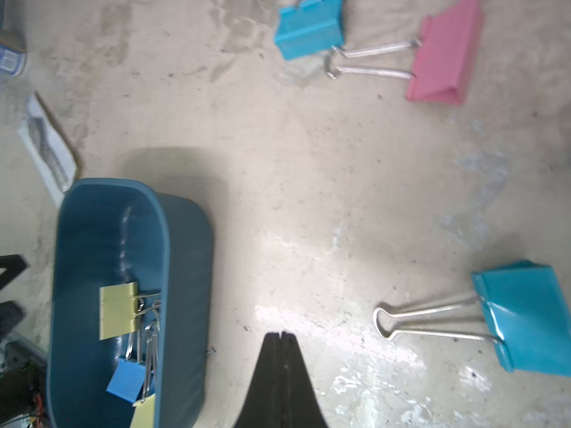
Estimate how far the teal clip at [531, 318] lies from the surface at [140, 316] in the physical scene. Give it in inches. About 13.3 inches, straight-line.
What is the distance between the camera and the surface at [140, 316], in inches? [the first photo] Close to 10.9 inches.
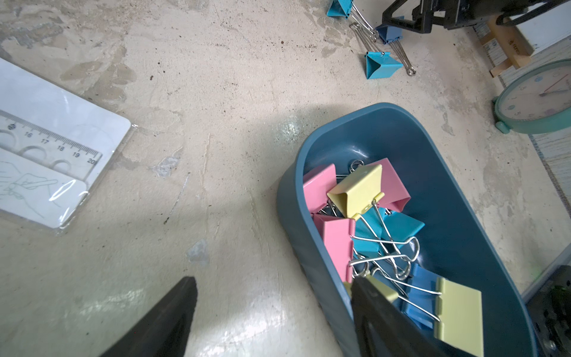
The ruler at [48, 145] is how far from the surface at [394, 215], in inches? ~11.3 inches
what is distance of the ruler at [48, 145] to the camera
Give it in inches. I'd estimate 5.1 inches.
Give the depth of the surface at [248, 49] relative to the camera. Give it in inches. 8.6 inches or so.
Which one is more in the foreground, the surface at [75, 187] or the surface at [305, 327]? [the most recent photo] That's the surface at [75, 187].
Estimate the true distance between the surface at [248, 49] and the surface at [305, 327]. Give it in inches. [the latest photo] About 10.1 inches.
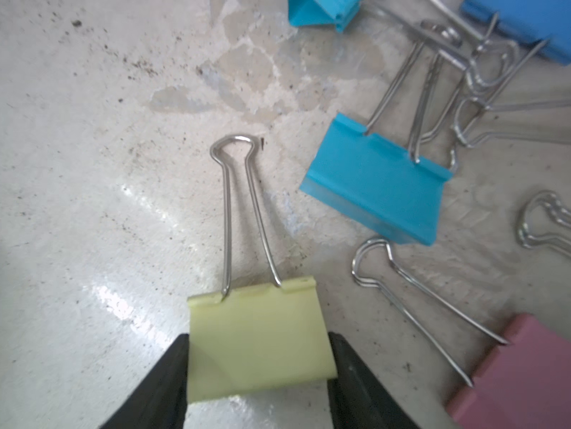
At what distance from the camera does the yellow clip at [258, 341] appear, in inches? The depth is 3.4 inches.
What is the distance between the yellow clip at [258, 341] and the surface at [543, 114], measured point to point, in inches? Around 6.2 inches, point to point.
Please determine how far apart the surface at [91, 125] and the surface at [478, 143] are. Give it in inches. Estimated: 7.2 inches.
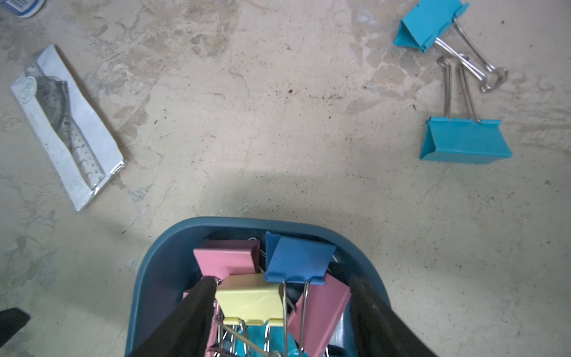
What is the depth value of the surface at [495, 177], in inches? Maybe 6.7 inches.
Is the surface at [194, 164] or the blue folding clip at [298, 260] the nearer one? The blue folding clip at [298, 260] is in front.
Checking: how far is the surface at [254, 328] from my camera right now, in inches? Maybe 6.5 inches.
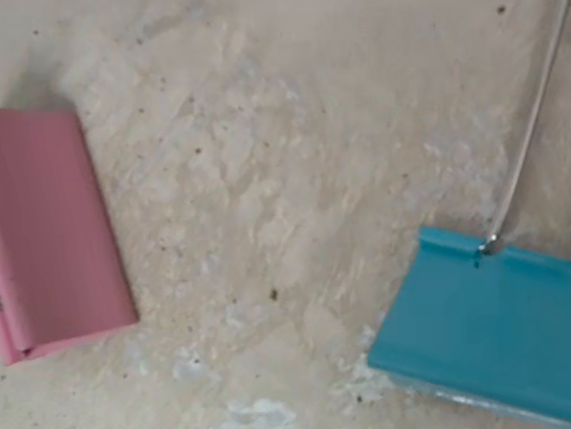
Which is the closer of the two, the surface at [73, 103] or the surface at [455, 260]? The surface at [455, 260], by the look of it.
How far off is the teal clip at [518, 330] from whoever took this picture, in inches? It's 4.1 inches away.
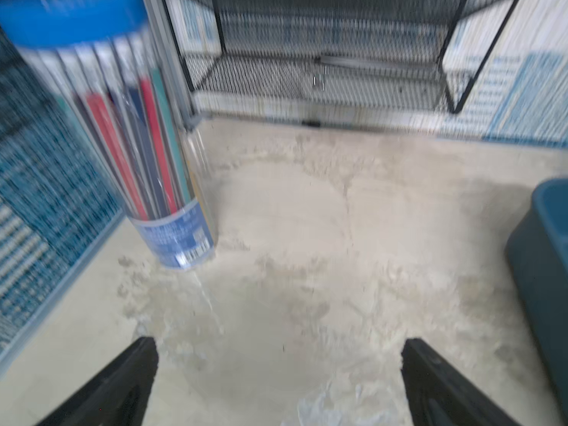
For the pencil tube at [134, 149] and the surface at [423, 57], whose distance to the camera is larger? Farther: the surface at [423, 57]
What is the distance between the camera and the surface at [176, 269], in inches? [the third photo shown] Maybe 4.3 inches.
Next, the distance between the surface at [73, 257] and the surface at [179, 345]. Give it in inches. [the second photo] roughly 3.9 inches
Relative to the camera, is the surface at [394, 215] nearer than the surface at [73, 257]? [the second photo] Nope
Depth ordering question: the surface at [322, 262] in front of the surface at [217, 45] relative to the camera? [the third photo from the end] Yep
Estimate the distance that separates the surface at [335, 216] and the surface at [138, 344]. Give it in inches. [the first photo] Around 10.4 inches, point to point.
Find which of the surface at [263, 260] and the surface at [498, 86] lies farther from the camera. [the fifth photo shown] It's the surface at [263, 260].
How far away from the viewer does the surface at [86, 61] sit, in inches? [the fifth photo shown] About 6.8 inches.
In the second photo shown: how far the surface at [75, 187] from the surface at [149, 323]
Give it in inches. It's about 4.6 inches.
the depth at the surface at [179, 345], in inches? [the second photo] Estimated at 3.2 inches.
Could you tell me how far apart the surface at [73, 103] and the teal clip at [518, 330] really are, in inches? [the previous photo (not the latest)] Looks like 4.9 inches.
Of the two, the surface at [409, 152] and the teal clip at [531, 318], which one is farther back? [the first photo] The surface at [409, 152] is more distant.
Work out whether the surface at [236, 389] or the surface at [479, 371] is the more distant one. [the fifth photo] The surface at [236, 389] is the more distant one.
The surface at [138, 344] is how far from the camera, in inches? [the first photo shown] 10.8 inches from the camera.
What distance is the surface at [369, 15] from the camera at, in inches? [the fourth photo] Estimated at 8.2 inches.
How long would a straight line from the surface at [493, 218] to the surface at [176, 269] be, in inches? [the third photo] It's about 5.8 inches.
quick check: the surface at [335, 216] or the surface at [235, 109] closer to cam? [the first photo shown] That would be the surface at [335, 216].
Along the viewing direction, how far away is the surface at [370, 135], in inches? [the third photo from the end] 7.5 inches or so.
